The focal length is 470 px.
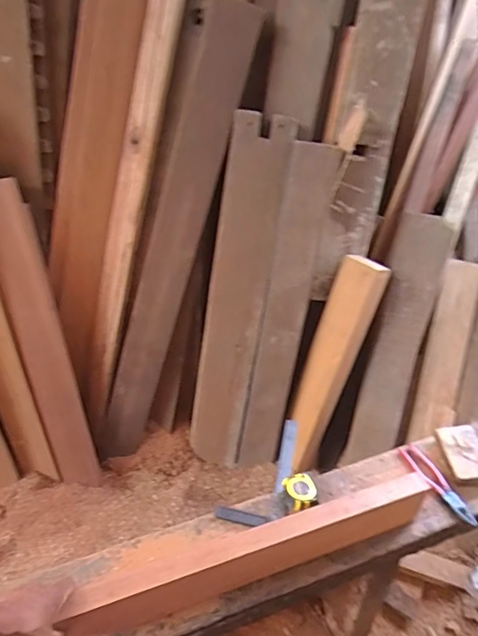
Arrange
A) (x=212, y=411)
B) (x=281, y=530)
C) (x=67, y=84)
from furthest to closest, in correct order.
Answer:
(x=212, y=411) > (x=67, y=84) > (x=281, y=530)

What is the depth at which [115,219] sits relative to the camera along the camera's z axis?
1.063 m

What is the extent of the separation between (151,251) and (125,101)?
0.335 meters

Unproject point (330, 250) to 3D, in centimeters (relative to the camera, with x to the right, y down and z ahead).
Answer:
(23.8, -17.6, 125.0)

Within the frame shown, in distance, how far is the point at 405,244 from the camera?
124.2 centimetres

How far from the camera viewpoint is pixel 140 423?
4.109 feet

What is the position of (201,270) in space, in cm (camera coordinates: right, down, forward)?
(-9.3, -11.7, 116.1)

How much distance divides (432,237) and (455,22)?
0.497 meters

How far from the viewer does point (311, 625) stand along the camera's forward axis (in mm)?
1234

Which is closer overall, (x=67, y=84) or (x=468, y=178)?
(x=67, y=84)

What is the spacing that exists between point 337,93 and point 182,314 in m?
0.623

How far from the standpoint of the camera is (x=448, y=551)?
138.0 centimetres

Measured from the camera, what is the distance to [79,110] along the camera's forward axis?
3.357 feet

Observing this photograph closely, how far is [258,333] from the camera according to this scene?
48.20 inches

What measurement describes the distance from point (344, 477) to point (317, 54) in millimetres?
911

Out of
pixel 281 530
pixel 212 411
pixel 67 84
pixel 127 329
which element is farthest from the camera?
pixel 212 411

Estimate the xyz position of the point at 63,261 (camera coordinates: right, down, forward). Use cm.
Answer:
(-40.2, -12.9, 106.4)

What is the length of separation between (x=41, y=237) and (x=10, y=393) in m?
0.394

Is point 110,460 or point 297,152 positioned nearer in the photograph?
point 297,152

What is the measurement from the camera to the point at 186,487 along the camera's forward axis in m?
1.287

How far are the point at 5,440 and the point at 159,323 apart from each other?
487 millimetres

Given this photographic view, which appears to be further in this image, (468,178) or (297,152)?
(468,178)

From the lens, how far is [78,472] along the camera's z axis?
1215 millimetres
